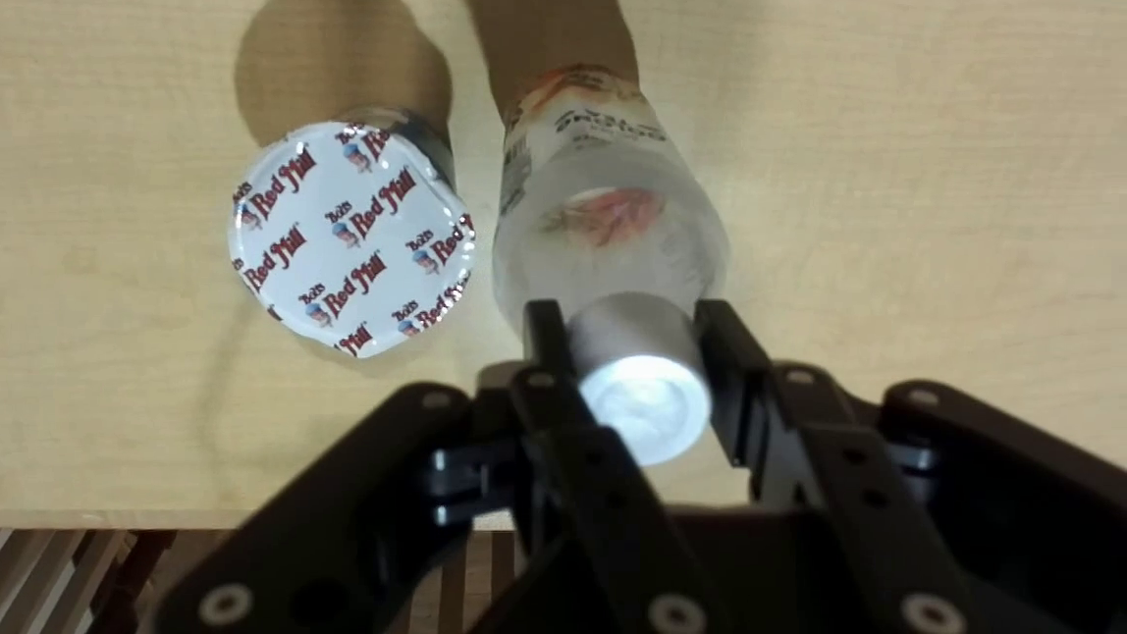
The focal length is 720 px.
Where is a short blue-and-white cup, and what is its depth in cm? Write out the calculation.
Position in the image: (350, 239)
Edge pixels: (313, 123), (387, 349)
Size in the image = sqrt((387 - 313)^2 + (349 - 123)^2) = 238 px
Actual size ≈ 9.8 cm
Distance from the camera = focal length * actual size / size in the image = 720 * 9.8 / 238 = 29.6 cm
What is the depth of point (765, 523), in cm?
9.5
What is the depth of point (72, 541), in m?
0.674
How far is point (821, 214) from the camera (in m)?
0.373
